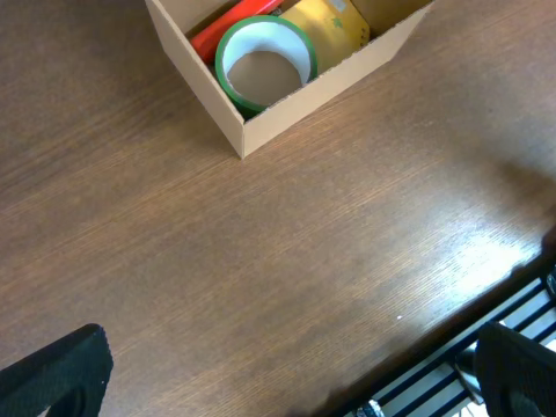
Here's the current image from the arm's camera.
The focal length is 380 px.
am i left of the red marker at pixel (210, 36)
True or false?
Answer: False
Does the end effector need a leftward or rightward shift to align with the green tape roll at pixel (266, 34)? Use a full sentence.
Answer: Compared with the jaws, the green tape roll at pixel (266, 34) is off to the left.
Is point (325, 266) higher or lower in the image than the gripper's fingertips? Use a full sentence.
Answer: In the image, point (325, 266) appears higher than the gripper's fingertips.
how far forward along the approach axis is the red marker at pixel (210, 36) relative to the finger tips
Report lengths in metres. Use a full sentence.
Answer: Looking down the gripper's axis, the fingertips are behind the red marker at pixel (210, 36) by 0.305 metres.
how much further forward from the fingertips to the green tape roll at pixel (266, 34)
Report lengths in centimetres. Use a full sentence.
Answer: Measured along the approach axis, the fingertips are short of the green tape roll at pixel (266, 34) by 31.5 centimetres.
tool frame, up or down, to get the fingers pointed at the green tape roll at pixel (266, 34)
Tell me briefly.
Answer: You'd move up.
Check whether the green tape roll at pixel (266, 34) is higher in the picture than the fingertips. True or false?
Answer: True.
